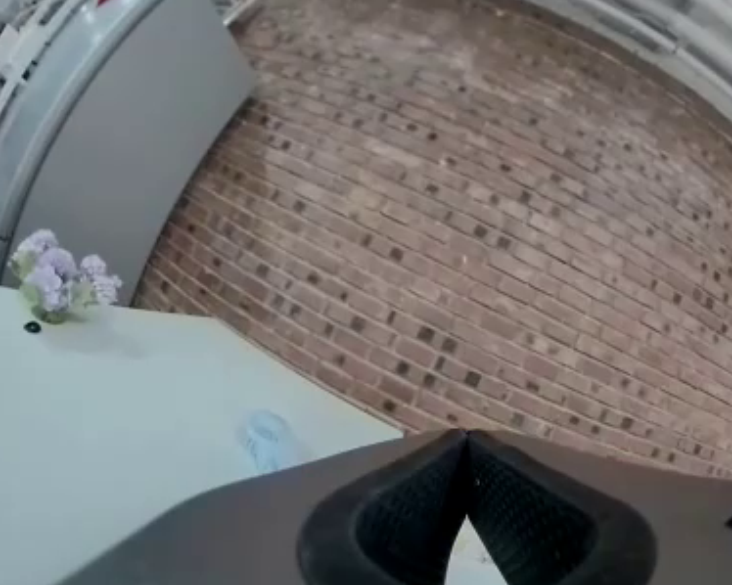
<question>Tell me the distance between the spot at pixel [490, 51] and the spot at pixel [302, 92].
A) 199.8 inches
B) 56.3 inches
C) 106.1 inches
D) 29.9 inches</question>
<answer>D</answer>
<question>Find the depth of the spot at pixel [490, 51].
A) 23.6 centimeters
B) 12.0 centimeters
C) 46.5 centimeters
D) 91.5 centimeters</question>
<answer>D</answer>
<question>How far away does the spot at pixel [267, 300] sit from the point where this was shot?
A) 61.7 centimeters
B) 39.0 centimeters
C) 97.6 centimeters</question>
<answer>C</answer>
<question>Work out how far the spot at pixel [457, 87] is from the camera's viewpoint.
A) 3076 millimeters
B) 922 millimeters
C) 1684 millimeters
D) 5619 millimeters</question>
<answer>B</answer>
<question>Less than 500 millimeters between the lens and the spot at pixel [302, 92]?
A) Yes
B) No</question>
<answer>B</answer>
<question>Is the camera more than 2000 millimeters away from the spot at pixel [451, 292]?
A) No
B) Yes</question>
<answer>A</answer>
